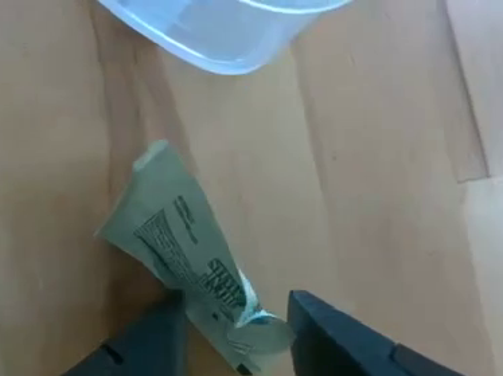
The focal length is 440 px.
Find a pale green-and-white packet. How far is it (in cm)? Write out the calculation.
Position in the image: (160, 226)
Edge pixels: (129, 184), (289, 343)
Size in the image = √((289 − 129)² + (343 − 184)²) = 226 px
True size ≈ 5.1 cm
Depth = focal length × true size / size in the image = 440 × 5.1 / 226 = 9.9 cm
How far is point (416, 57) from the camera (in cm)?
12.9
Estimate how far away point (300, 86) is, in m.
0.120
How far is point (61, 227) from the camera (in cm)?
10.4
